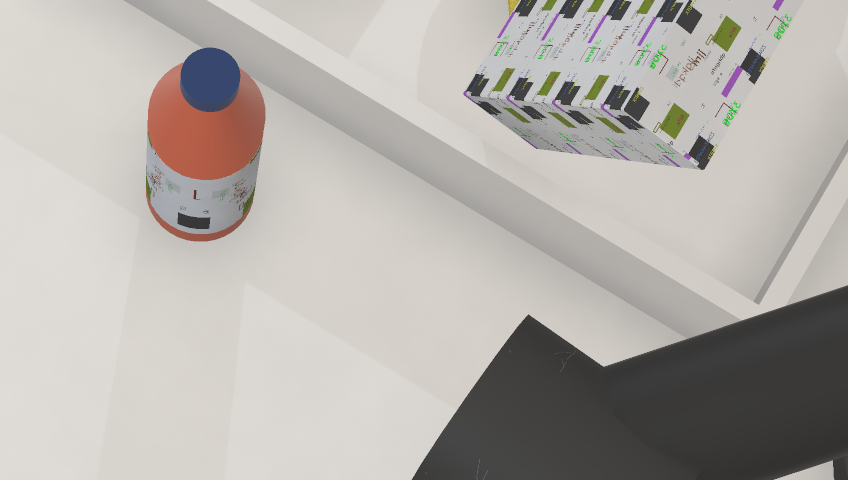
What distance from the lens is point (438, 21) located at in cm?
165.3

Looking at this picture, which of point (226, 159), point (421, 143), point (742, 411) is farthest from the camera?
point (421, 143)

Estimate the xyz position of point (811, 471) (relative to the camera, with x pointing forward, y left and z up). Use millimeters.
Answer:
(1601, -218, -130)

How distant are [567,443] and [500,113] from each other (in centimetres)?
36.5

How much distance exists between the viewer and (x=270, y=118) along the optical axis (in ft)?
5.342

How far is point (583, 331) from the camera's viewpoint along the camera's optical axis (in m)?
1.611

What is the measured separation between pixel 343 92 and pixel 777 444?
419mm

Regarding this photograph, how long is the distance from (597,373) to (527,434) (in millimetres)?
50

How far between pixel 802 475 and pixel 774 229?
0.144 meters

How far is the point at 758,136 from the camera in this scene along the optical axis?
165.3cm

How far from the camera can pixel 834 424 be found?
1.247 meters

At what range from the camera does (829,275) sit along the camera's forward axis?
163.6 cm

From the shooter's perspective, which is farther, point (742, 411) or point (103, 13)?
point (103, 13)

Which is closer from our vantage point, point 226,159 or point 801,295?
point 226,159

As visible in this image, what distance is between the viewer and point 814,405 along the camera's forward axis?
4.077 feet

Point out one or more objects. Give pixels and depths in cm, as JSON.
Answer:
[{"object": "bottle", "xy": [203, 146], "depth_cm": 146.5}]

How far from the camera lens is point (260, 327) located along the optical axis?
159.2cm

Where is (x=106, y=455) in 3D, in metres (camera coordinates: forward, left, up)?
(1.562, 0.174, -0.118)
